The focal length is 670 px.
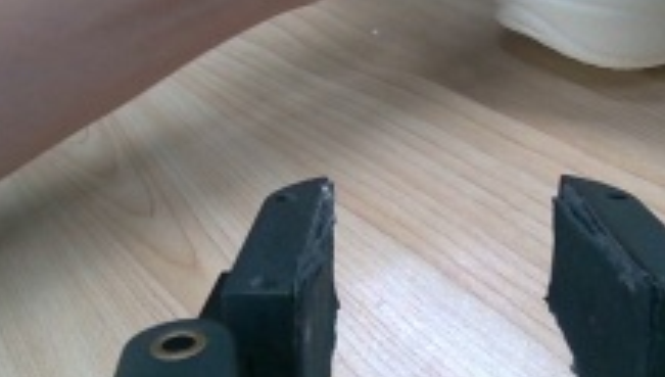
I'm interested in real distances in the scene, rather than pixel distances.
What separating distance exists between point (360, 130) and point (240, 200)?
0.191ft

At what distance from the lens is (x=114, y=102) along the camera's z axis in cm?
26.2

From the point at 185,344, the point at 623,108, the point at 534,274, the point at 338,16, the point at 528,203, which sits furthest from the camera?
the point at 338,16

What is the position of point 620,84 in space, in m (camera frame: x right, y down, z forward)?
(0.118, -0.043, 0.263)

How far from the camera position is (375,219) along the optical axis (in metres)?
0.244

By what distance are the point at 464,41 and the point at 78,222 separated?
0.190 meters

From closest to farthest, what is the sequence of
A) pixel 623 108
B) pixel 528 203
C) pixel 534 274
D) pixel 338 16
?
1. pixel 534 274
2. pixel 528 203
3. pixel 623 108
4. pixel 338 16

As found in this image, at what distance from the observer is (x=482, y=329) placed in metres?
0.200

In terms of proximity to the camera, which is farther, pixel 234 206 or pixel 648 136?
pixel 234 206

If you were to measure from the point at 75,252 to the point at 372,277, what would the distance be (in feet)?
0.411

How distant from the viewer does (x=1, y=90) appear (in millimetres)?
239

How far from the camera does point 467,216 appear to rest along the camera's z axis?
0.767 feet

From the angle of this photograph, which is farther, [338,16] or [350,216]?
[338,16]

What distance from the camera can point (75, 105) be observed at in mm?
253

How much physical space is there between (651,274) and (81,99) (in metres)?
0.226

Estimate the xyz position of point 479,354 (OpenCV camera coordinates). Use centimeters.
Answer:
(4.4, 4.9, 19.4)

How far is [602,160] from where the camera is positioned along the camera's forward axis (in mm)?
236

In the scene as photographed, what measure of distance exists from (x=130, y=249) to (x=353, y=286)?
0.096m

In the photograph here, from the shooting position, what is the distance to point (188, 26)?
25.4cm

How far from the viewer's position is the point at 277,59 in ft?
1.119

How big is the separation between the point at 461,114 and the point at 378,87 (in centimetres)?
4.5

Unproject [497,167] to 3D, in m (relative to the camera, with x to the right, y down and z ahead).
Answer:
(0.063, -0.008, 0.247)

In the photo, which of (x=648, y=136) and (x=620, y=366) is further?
(x=648, y=136)
